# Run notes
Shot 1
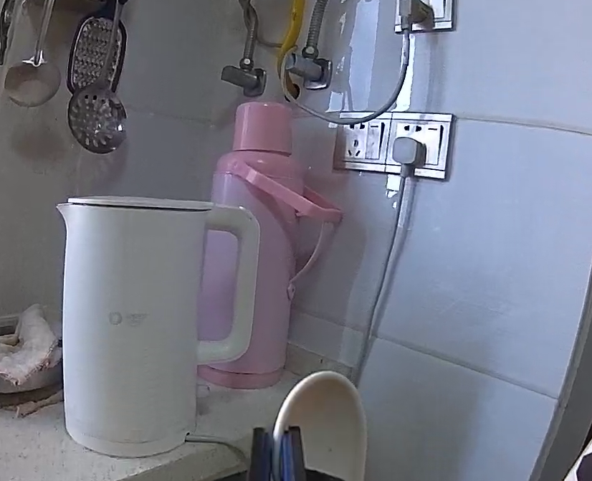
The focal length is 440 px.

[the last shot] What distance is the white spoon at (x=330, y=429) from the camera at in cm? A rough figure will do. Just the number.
13
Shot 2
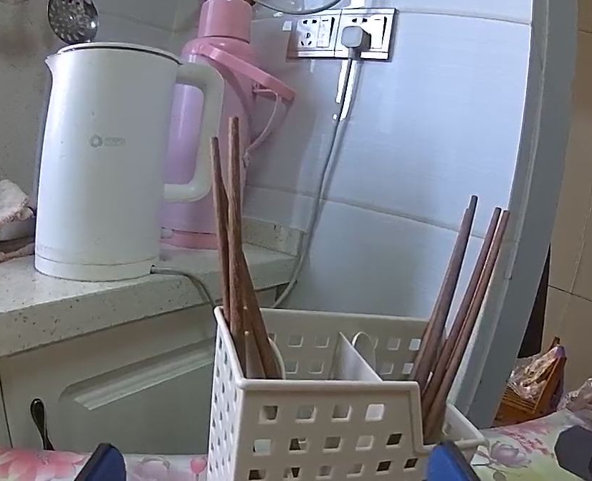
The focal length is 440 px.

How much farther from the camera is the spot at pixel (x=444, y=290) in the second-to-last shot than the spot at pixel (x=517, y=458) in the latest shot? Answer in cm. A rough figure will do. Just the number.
16
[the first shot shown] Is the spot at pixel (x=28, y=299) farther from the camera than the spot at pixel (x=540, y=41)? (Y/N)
Y
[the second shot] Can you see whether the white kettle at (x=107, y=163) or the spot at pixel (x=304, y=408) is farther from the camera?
white kettle at (x=107, y=163)
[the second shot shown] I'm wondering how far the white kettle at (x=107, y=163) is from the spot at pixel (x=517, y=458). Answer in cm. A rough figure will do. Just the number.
52
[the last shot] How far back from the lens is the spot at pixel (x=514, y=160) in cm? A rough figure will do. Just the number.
51
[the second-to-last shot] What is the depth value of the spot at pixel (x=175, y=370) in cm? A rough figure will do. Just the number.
41
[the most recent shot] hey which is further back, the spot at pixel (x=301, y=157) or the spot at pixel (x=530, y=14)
spot at pixel (x=301, y=157)
